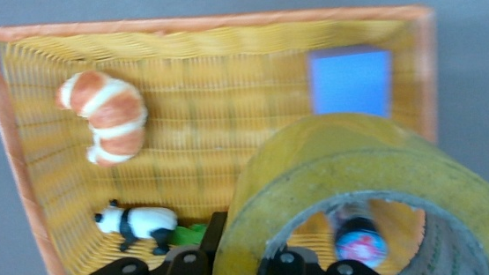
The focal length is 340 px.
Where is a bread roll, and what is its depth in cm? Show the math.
Location: (101, 99)
Edge pixels: (82, 72), (131, 157)
Size in pixels = √((131 - 82)² + (157 - 72)²) = 98 px
Physical size ≈ 9.5 cm
Distance = focal length · physical size / size in pixels = 340 · 9.5 / 98 = 33.0 cm
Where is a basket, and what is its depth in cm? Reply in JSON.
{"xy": [223, 81], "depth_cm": 36.1}
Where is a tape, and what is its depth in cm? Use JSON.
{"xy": [473, 271], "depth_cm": 12.9}
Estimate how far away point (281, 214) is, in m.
0.112
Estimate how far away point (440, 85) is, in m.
0.363
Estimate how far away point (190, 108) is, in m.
0.369
